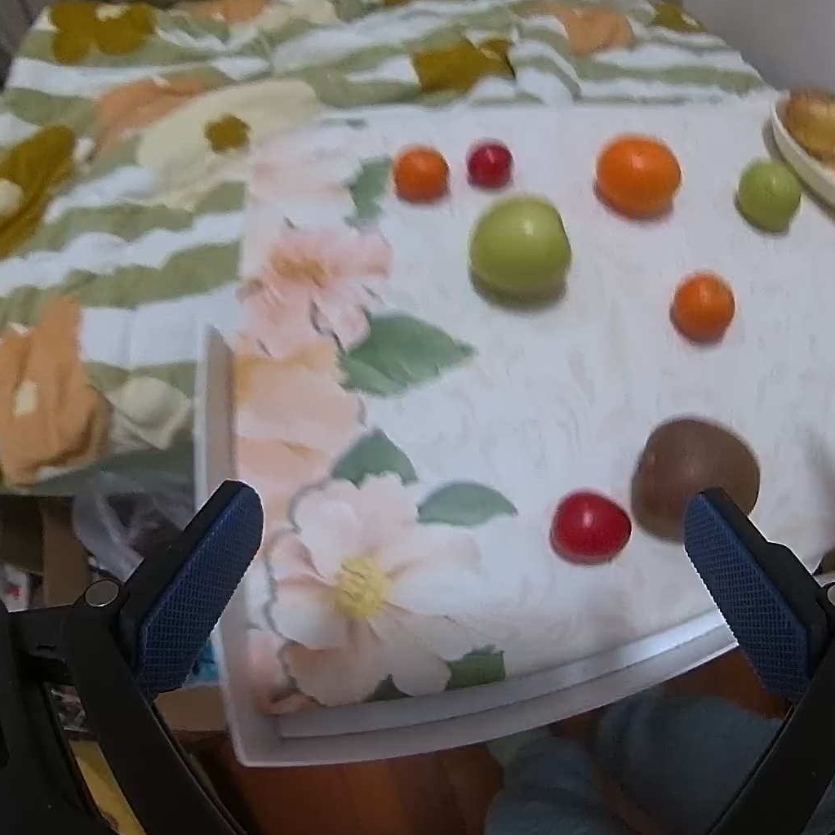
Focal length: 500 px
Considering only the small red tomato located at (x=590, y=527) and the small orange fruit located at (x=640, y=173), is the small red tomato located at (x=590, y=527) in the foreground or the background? The foreground.
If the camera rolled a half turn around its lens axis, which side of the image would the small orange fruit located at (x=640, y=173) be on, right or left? Left.
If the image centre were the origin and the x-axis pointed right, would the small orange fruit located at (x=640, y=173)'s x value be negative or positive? Positive.
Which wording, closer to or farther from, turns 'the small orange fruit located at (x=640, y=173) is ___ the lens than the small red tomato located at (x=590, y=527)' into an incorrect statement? Closer to.
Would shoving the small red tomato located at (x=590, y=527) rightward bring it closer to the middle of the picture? No.
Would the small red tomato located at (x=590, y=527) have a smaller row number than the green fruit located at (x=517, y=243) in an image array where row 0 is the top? No.
